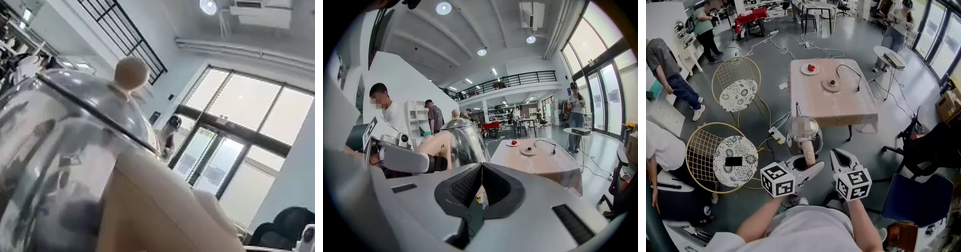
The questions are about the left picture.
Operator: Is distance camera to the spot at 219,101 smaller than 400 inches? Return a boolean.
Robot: True
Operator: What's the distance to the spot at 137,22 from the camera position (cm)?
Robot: 527.3
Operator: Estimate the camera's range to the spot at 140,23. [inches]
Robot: 210.4
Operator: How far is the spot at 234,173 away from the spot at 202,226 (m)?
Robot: 4.288
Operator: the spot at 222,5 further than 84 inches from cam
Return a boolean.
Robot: True
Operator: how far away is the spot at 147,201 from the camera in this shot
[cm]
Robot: 7.3
